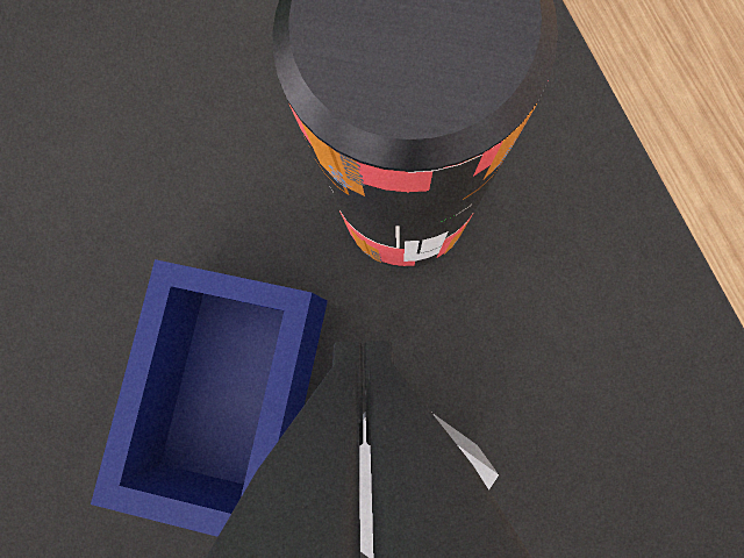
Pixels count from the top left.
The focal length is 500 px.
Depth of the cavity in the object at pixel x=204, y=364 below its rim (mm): 31
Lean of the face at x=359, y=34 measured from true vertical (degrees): 90
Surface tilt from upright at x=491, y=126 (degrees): 45
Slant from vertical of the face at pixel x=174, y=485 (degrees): 0
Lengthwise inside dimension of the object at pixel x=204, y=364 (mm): 72
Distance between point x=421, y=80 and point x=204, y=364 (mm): 162
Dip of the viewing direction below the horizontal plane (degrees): 82
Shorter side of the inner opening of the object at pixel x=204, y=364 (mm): 43
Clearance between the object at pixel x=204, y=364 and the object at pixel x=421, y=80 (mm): 26
